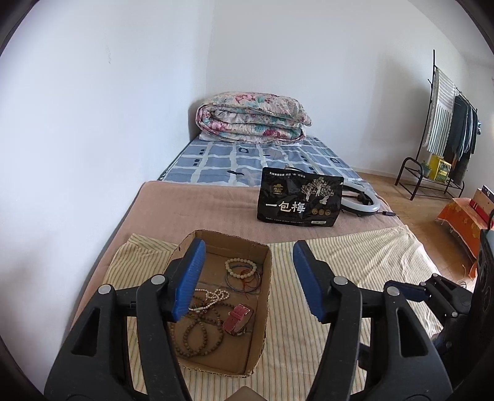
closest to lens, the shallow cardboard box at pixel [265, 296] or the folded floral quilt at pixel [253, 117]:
shallow cardboard box
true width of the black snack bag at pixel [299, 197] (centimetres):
15.4
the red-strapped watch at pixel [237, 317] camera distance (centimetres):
23.7
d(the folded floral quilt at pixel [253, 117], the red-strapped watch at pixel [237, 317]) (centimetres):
111.0
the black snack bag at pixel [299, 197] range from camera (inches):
19.9
